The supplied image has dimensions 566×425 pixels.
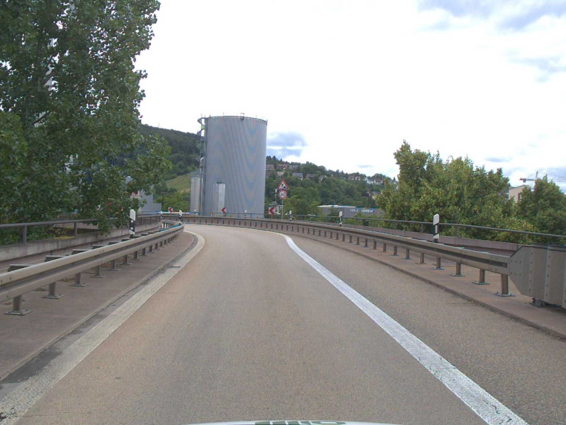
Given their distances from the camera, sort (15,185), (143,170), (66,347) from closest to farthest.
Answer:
(66,347) < (15,185) < (143,170)

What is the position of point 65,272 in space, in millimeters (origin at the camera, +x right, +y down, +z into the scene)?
(-3105, 819, 8116)

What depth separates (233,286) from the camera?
11.3 meters

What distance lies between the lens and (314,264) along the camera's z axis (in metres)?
16.1

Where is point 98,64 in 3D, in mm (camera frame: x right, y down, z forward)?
(-4400, -3368, 13514)

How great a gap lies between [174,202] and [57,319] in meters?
57.7

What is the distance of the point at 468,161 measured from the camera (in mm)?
30607

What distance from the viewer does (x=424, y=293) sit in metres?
10.7

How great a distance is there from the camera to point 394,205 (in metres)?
30.2

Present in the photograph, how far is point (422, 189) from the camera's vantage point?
29.1m

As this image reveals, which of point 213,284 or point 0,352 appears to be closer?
point 0,352

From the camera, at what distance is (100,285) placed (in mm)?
10481

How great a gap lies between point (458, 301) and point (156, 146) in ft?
27.2

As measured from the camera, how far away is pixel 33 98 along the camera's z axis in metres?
12.4

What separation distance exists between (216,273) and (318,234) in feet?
67.1

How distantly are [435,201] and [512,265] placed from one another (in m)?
18.5

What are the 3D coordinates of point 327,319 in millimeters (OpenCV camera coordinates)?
(625, 1440, 8089)

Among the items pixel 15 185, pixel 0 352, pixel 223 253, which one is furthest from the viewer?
pixel 223 253

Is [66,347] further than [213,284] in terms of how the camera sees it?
No

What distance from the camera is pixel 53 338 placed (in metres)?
6.30

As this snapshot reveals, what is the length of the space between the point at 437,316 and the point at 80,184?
9499 mm

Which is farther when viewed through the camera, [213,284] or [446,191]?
[446,191]

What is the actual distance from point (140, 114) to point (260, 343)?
10.7 m
